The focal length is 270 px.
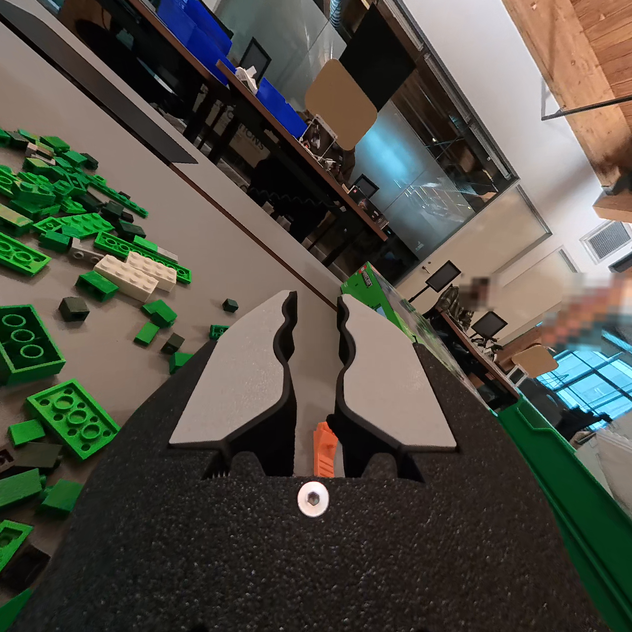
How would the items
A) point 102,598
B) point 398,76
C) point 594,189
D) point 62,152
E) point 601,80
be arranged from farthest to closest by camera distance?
point 594,189, point 601,80, point 398,76, point 62,152, point 102,598

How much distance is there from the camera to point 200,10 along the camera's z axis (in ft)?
4.41

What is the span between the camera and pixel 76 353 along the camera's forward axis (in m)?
0.13

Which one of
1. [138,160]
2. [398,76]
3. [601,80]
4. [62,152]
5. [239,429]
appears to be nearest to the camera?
[239,429]

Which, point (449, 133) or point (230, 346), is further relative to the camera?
point (449, 133)

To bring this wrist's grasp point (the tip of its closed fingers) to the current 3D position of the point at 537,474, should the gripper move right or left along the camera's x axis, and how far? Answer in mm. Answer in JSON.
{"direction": "right", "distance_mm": 153}

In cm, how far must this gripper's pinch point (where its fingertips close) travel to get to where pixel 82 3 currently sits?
311.8

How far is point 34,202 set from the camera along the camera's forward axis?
0.16m

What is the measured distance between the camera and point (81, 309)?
13.5cm

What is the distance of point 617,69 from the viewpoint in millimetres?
2654

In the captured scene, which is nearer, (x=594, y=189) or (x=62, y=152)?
(x=62, y=152)

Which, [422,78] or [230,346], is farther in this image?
[422,78]

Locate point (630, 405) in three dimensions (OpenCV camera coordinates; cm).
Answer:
(508.3, 143.8, 428.1)

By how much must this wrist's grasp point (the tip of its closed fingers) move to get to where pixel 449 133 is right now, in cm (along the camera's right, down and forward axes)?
(164.1, -223.4, 311.6)

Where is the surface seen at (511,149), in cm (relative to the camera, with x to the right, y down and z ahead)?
(238.0, -202.4, 322.5)

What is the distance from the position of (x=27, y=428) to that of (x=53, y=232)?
0.379 ft

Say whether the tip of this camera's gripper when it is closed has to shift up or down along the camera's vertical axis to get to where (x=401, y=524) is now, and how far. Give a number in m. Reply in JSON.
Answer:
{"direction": "down", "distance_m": 0.046}

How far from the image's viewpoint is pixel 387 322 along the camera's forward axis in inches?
4.11

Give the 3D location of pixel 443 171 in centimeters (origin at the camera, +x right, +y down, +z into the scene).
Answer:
(165.3, -188.4, 344.5)

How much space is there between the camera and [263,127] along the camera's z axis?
4.749 ft

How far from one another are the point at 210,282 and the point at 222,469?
207 millimetres

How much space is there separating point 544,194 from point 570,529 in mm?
4663

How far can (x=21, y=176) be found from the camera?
0.17 meters

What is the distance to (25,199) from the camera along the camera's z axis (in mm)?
153

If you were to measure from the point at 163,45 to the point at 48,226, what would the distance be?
174.5cm

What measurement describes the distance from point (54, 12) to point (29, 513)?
4.42 meters

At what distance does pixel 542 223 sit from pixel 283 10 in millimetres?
4073
